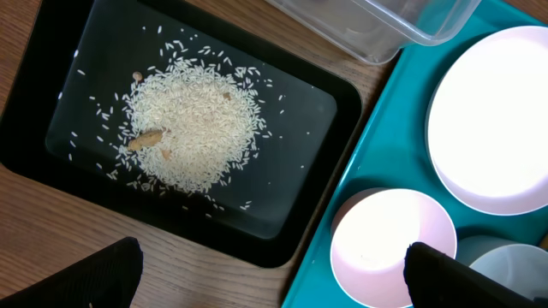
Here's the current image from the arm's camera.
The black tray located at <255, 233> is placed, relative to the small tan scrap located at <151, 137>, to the right in this shot.
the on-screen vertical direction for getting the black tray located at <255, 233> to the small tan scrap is up
